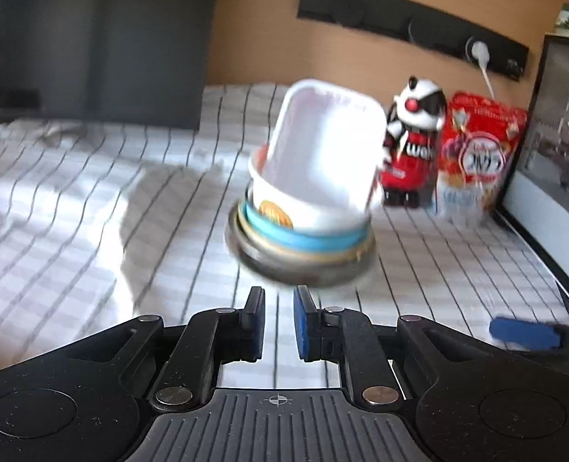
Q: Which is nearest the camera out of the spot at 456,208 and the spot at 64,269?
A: The spot at 64,269
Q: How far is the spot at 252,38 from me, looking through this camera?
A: 58.2 centimeters
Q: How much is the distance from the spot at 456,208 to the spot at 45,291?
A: 65.8 centimeters
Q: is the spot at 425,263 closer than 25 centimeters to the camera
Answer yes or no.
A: No
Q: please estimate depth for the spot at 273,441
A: 5.1 centimeters
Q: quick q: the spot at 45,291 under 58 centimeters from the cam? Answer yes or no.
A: Yes
